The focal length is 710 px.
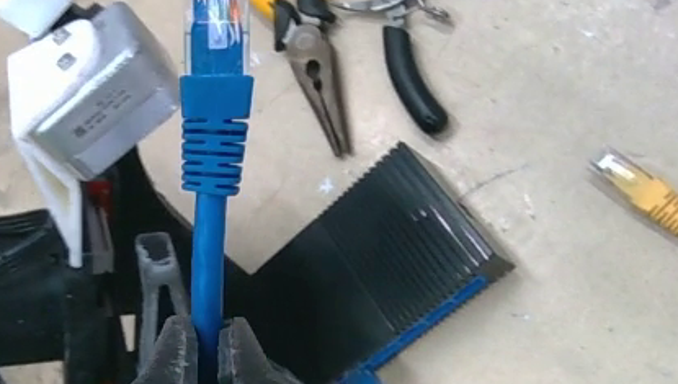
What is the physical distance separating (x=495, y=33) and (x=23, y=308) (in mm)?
233

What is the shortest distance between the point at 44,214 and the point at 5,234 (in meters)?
0.01

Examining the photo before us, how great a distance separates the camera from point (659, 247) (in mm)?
294

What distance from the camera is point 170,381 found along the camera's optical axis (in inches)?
3.93

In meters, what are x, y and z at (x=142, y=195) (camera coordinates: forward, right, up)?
(0.287, -0.081, -0.001)

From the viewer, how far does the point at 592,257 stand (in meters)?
0.30

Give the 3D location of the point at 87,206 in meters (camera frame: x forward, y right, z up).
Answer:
(0.227, -0.084, -0.005)

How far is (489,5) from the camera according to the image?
1.118 ft

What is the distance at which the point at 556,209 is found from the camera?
31.1 centimetres

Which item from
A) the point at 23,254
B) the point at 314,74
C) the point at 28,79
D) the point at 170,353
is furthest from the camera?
the point at 314,74

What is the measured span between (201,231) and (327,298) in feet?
0.60

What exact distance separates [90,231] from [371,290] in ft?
0.42

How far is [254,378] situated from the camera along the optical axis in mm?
104

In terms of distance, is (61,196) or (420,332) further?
(420,332)

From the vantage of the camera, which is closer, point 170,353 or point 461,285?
point 170,353

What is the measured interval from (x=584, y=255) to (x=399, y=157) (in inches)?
3.28

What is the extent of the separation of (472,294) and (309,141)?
112 millimetres

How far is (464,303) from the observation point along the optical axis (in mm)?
311

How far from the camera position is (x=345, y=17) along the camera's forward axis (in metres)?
0.37

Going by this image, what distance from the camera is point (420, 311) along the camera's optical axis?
291 mm

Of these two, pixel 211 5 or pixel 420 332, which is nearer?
pixel 211 5

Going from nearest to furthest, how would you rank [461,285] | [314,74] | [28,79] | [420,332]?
[28,79]
[461,285]
[420,332]
[314,74]

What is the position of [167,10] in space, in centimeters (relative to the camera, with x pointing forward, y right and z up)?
(41.7, -10.2, 10.7)
